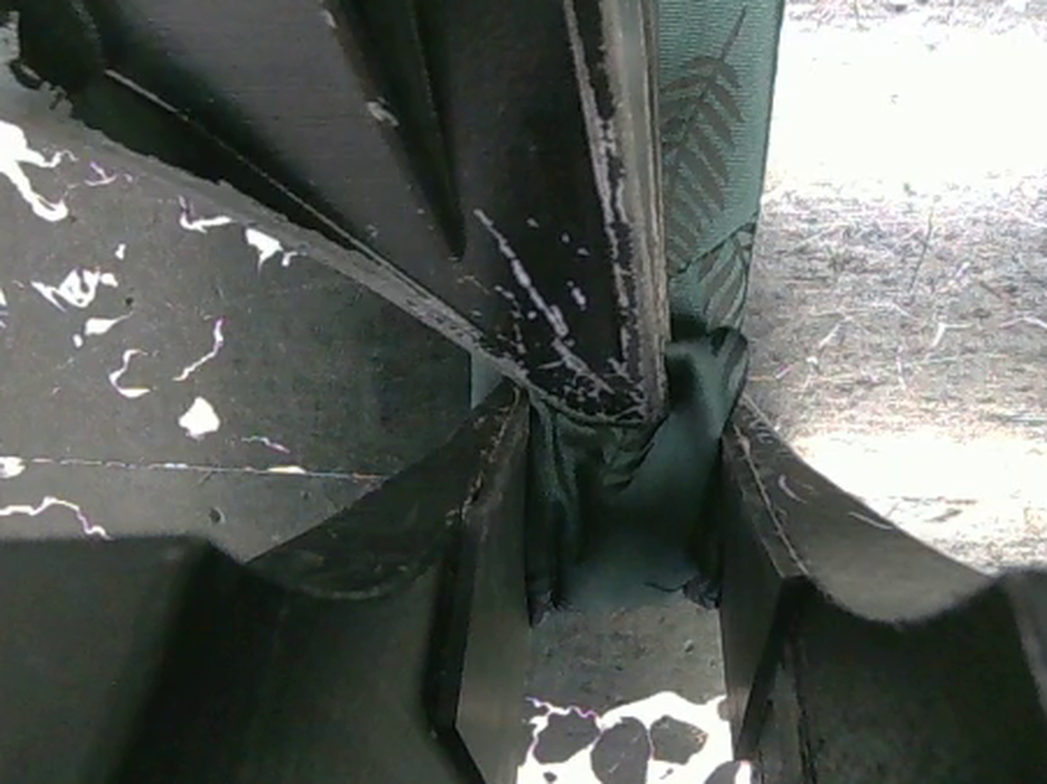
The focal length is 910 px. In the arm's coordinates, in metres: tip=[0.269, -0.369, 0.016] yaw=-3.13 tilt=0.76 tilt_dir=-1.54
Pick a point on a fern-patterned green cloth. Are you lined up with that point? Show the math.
Fern-patterned green cloth: pixel (618, 527)
Where the gripper would land if lowered vertically: (632, 404)
Error right in the image ≈ -0.002 m
Error up in the image ≈ -0.013 m
Image right, in the arm's axes = (cos(yaw), sin(yaw)) = (cos(-3.13), sin(-3.13)) = (-1.000, -0.012)
Image up, in the arm's axes = (-sin(yaw), cos(yaw)) = (0.012, -1.000)
Move = error right · image right + error up · image up = -0.002 · (-1.000, -0.012) + (-0.013) · (0.012, -1.000) = (0.002, 0.013) m
Target = tip + move = (0.269, -0.369) + (0.002, 0.013) = (0.271, -0.356) m
Distance to move = √(0.002² + 0.013²) = 0.013 m
Lined up (within 0.02 m)? 0.013 < 0.02, so yes
